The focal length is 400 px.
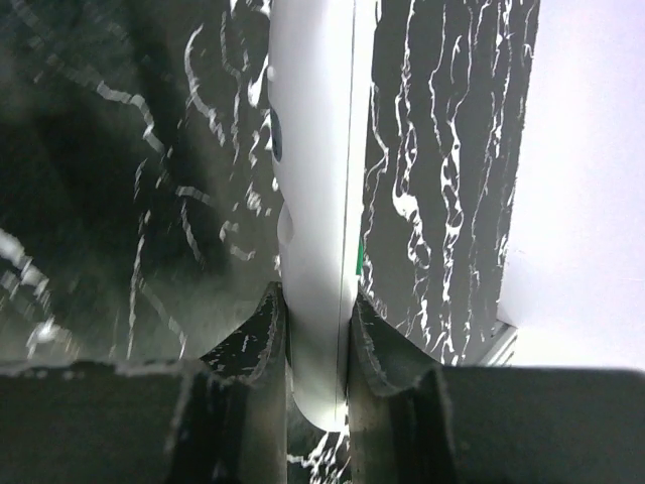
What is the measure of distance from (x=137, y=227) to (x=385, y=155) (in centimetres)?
14.2

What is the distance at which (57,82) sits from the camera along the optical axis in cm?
11.2

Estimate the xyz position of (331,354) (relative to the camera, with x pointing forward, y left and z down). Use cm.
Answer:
(11.2, -0.1, 3.1)

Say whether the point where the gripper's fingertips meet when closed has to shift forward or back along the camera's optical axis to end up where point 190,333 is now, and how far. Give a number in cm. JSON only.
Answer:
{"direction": "forward", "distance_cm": 2.0}

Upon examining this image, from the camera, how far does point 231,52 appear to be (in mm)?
146

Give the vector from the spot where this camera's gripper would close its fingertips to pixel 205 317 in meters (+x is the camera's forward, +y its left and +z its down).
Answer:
(0.023, 0.051, 0.011)

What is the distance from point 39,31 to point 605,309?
0.510 meters

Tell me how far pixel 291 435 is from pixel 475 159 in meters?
0.238

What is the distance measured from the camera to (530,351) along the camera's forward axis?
1.712ft

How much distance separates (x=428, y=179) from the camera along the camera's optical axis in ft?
0.877

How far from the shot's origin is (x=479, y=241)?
1.174 ft

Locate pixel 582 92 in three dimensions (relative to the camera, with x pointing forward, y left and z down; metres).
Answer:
(0.354, -0.232, -0.140)

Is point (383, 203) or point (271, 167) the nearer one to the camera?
point (271, 167)

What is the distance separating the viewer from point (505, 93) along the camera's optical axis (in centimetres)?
31.2

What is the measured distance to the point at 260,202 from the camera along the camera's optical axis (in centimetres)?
17.5

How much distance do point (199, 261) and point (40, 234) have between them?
56mm

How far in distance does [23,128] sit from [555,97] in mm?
407

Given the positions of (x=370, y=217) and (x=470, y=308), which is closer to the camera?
(x=370, y=217)

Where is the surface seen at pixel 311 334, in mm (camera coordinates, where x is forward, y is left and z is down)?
(110, 4, 24)

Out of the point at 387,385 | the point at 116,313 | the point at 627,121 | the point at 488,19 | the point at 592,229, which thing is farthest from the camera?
the point at 592,229

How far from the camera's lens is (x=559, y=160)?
1.283ft

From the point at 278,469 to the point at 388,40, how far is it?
0.197 meters

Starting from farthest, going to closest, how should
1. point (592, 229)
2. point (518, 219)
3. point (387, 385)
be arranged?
point (518, 219) → point (592, 229) → point (387, 385)

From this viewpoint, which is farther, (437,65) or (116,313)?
(437,65)

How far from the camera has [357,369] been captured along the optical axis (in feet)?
0.319

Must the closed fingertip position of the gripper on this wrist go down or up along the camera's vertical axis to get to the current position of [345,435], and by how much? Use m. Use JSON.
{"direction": "down", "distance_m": 0.119}

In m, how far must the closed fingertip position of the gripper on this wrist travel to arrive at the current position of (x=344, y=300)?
0.046
